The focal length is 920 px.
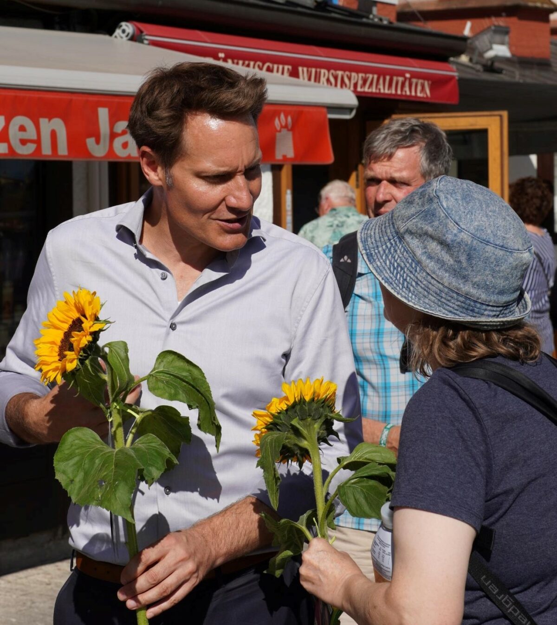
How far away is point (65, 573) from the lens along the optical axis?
5.25 metres

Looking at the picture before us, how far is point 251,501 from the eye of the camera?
198 cm

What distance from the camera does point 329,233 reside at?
555cm

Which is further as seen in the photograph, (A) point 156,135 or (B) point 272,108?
(B) point 272,108

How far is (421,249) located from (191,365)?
1.58 ft

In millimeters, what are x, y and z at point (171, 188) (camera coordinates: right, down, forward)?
(-249, -288, 2137)

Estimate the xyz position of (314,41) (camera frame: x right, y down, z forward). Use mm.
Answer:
(280, -2078, 7086)

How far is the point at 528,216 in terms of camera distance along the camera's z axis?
596cm

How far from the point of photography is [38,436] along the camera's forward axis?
199 centimetres

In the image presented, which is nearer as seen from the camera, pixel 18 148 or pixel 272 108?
pixel 18 148

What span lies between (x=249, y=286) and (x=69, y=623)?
0.87 metres

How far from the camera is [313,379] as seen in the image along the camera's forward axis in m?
2.07

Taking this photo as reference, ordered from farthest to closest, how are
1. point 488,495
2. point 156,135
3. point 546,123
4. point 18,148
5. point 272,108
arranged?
1. point 546,123
2. point 272,108
3. point 18,148
4. point 156,135
5. point 488,495

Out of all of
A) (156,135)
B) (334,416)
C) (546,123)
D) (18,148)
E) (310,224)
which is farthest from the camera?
(546,123)

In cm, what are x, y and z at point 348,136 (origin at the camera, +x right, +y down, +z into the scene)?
(62, -156, 820)

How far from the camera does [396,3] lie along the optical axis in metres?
8.34

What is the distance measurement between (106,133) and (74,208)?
190cm

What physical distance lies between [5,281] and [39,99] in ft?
6.30

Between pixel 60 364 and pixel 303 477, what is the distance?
0.62 m

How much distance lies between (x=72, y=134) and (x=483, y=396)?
9.16ft

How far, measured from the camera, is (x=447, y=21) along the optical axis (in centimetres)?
1098

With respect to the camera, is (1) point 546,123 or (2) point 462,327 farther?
(1) point 546,123

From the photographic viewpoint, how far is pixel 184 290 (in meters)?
2.16
